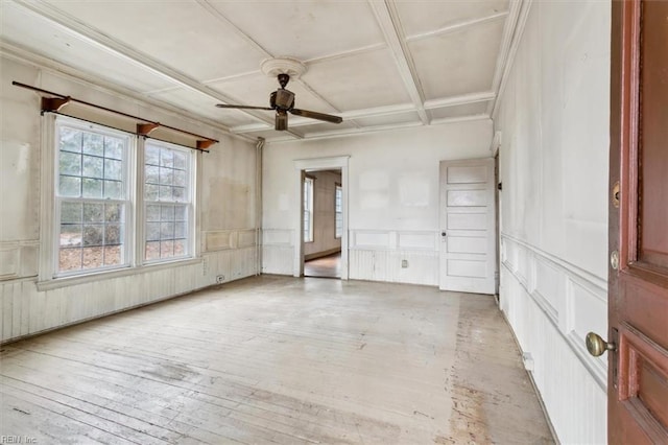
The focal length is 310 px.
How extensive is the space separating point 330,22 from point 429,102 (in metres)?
2.31

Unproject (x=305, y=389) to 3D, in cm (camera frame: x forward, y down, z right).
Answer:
(219, 117, -20)

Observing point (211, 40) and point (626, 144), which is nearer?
point (626, 144)

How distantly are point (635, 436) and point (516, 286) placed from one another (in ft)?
8.41

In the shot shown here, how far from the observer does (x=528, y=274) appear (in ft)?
7.98

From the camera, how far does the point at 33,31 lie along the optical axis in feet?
9.17

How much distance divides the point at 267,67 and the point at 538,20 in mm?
2474

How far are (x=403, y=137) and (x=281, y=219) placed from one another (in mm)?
2940

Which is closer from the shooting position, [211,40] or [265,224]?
[211,40]

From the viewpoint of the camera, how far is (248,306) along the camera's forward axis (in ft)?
13.9

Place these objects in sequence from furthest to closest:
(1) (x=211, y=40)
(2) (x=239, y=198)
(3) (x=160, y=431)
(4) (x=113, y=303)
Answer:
1. (2) (x=239, y=198)
2. (4) (x=113, y=303)
3. (1) (x=211, y=40)
4. (3) (x=160, y=431)

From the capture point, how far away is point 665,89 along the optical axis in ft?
1.98

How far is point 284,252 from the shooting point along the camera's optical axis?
6543 millimetres

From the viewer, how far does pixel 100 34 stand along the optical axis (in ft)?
9.31

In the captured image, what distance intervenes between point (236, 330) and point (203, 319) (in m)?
0.65

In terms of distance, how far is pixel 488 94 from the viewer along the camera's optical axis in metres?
4.13

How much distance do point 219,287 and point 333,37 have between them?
14.0 ft

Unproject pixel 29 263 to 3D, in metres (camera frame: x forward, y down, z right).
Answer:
(3.20, 0.42, -3.13)

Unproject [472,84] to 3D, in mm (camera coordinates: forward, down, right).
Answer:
(3902, -1733, 1733)

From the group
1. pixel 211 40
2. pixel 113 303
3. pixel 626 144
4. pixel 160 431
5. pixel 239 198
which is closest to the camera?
pixel 626 144

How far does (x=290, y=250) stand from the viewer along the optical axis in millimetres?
6480

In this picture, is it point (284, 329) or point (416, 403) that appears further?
point (284, 329)

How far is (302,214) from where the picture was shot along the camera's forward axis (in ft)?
21.0
